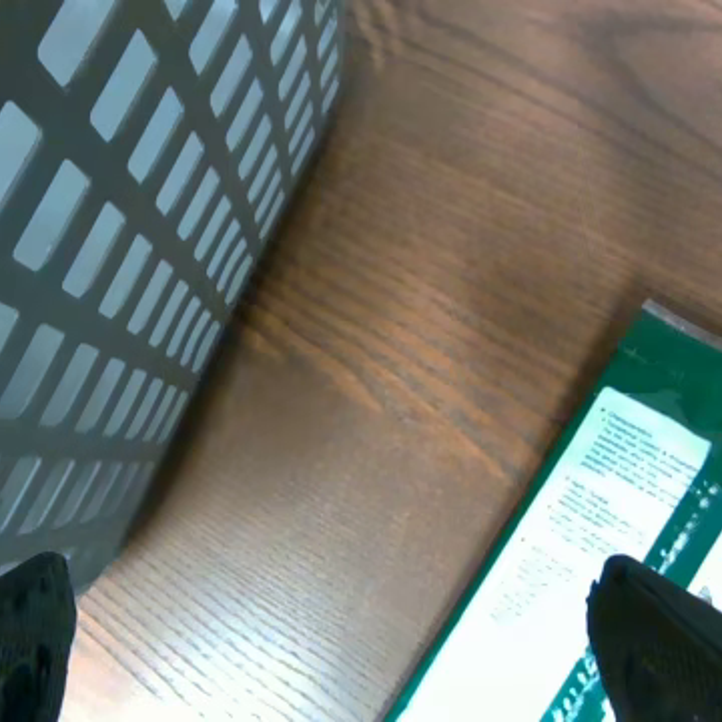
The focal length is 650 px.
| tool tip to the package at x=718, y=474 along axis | 16 centimetres |
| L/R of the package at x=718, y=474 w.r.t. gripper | right |
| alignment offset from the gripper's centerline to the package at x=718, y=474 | 17 centimetres to the right and 9 centimetres down |
